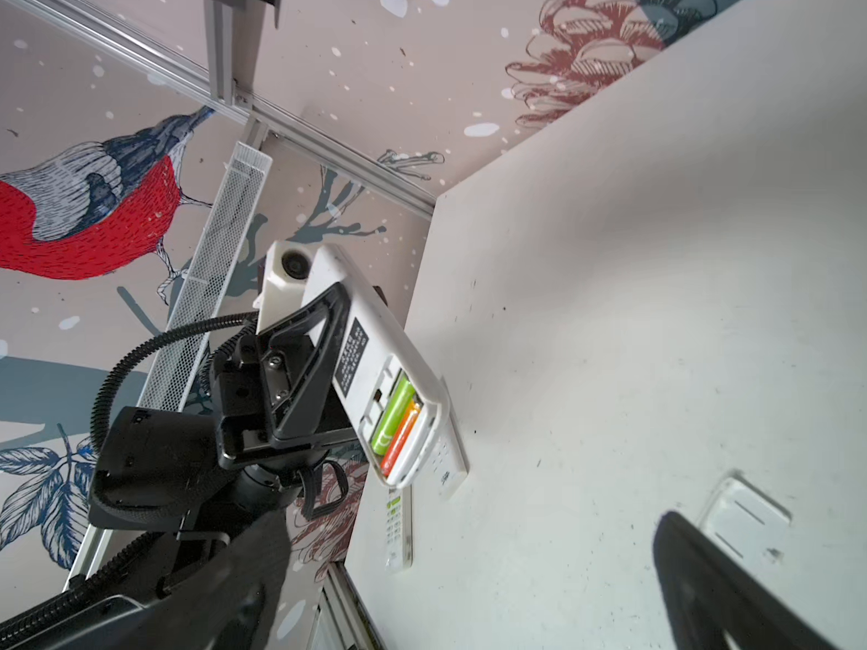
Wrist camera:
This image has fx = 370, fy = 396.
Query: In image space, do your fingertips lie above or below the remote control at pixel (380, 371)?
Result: below
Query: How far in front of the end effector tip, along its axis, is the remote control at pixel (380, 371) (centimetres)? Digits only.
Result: 7.6
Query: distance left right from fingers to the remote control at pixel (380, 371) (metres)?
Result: left: 0.039
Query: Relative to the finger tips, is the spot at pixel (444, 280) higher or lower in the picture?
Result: higher
